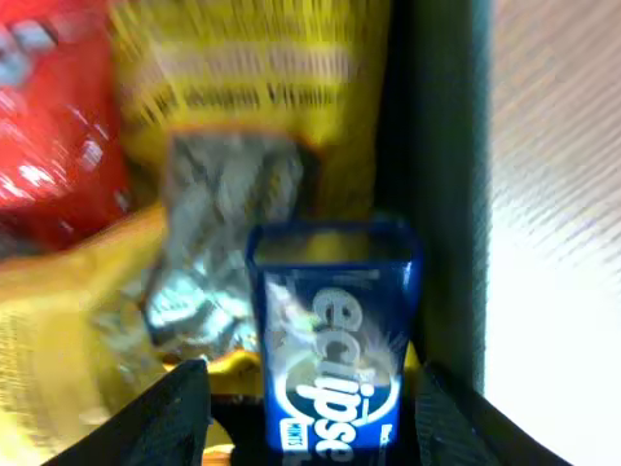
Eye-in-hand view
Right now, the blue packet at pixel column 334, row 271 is 3.0cm from the gripper tips.
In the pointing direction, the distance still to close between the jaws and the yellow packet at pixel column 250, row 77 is 3.9cm.
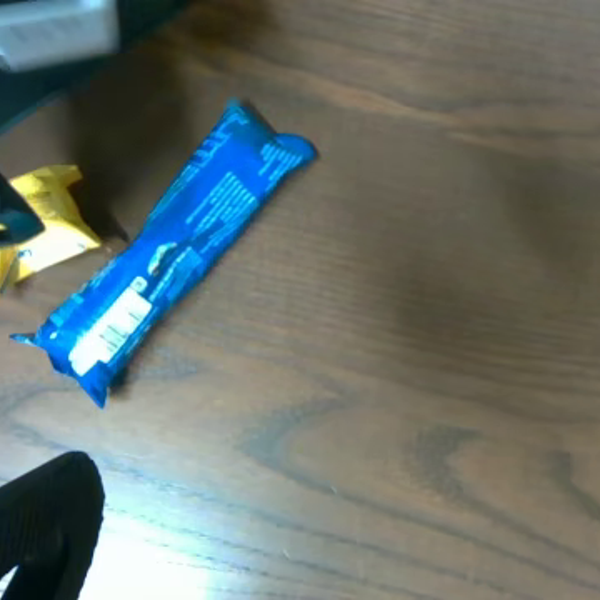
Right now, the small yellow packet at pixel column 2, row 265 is 27.1cm from the gripper tips.
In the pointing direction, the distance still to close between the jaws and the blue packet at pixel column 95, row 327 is 16.1cm.
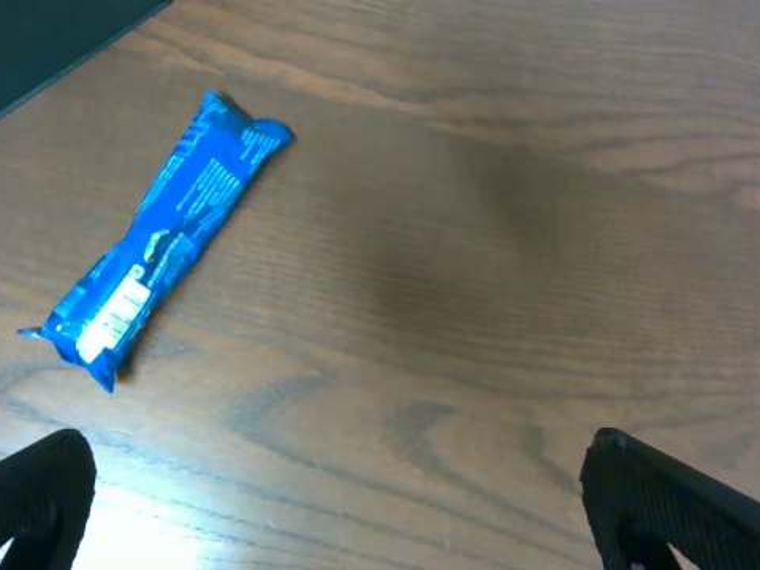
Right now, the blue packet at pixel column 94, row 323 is 21.2cm from the gripper tips.
